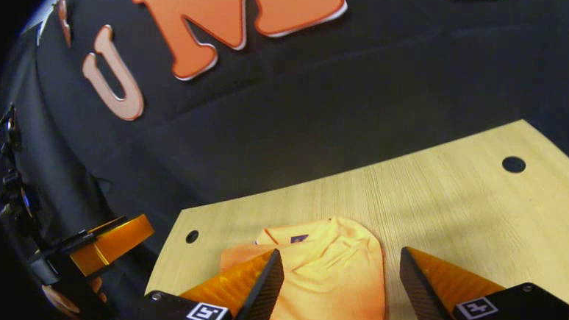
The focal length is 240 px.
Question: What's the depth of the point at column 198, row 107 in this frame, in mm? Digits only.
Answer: 473

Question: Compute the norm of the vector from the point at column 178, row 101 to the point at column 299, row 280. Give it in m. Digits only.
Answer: 0.462

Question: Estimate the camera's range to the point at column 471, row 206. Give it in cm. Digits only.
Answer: 30.4

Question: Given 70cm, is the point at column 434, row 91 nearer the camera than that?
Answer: yes

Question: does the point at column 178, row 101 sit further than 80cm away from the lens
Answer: no

